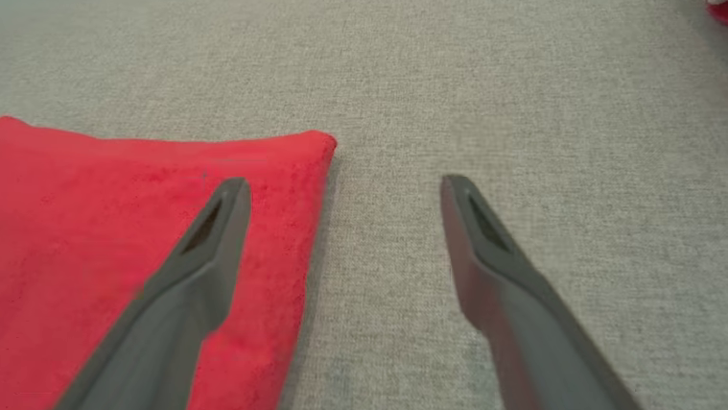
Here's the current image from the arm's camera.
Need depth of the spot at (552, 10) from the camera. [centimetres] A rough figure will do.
27 centimetres or so.
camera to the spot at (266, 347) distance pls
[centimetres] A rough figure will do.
I'd estimate 16 centimetres.
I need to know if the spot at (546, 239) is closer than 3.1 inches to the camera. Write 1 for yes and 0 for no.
0
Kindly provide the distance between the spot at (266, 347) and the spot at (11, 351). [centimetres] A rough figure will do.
About 9 centimetres.
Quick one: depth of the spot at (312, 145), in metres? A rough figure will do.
Roughly 0.20 metres from the viewpoint.
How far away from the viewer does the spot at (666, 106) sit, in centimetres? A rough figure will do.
22 centimetres from the camera.
